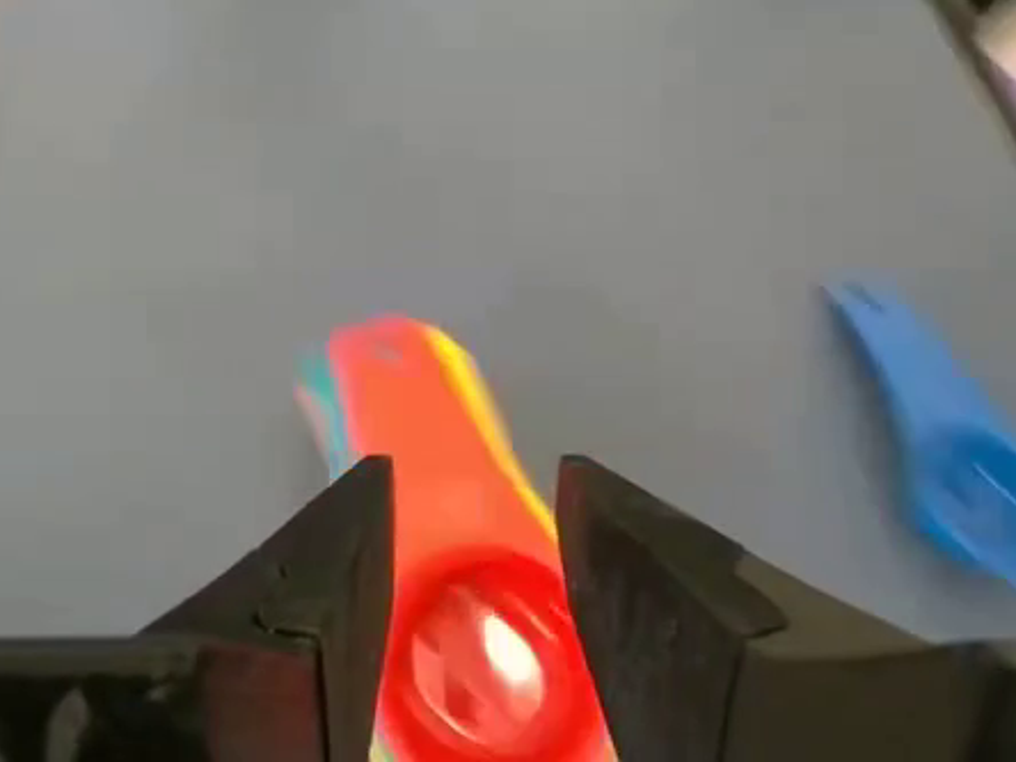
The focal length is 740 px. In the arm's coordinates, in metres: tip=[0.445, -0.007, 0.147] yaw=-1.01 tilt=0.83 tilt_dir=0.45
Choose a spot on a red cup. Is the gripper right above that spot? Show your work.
Red cup: pixel (458, 623)
Spot straight below the gripper: (415, 587)
Offset right in the picture ≈ 0.010 m
Offset up in the picture ≈ -0.008 m
Picture right, in the arm's axes = (cos(yaw), sin(yaw)) = (cos(-1.01), sin(-1.01)) = (0.532, -0.847)
Picture up, in the arm's axes = (-sin(yaw), cos(yaw)) = (0.847, 0.532)
Move = offset right · picture right + offset up · picture up = 0.010 · (0.532, -0.847) + (-0.008) · (0.847, 0.532) = (-0.001, -0.013) m
Target = tip + move = (0.445, -0.007) + (-0.001, -0.013) = (0.444, -0.020) m
Length of the move = √((-0.001)² + (-0.013)²) = 0.013 m
Lined up (within 0.02 m)? 0.013 < 0.02, so yes
